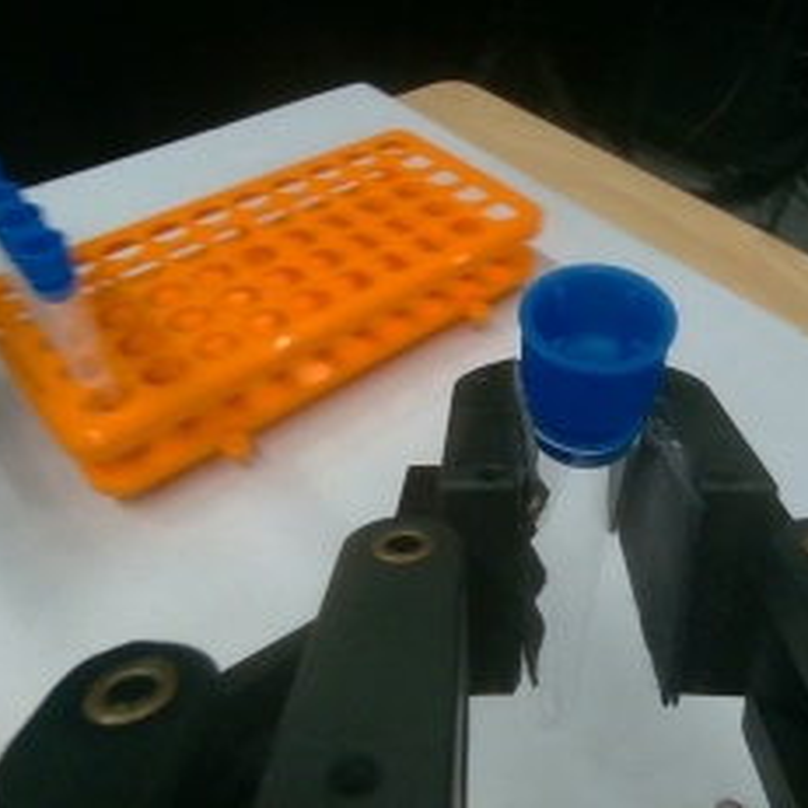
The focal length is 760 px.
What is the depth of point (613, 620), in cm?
27.8
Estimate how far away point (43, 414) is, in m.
0.28
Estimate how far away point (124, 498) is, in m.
0.31
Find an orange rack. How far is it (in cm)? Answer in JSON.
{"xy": [288, 274], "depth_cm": 34.5}
